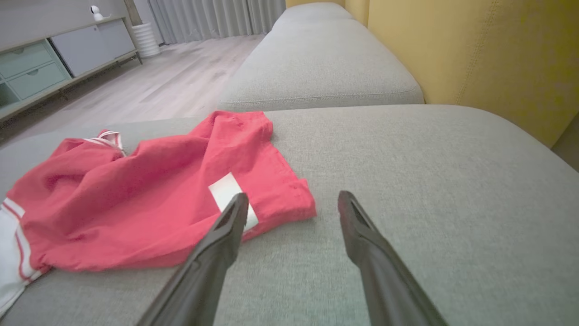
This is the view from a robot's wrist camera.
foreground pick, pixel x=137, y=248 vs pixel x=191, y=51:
Pixel x=137, y=248.
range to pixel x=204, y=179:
236 mm.
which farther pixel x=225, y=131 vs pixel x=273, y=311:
Pixel x=225, y=131.
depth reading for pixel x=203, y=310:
62 mm.
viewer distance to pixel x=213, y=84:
1709 mm.
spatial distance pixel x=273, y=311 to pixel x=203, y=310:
120 mm.
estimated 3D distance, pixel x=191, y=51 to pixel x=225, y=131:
3110 mm.
